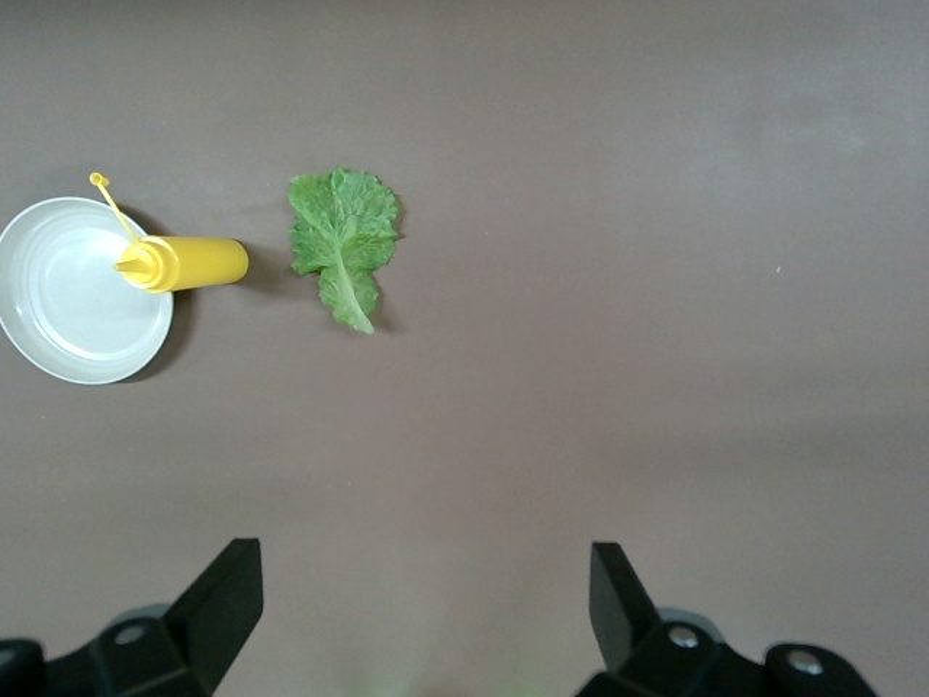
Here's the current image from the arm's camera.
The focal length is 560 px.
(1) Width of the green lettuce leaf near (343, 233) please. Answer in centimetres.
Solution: 10.4 centimetres
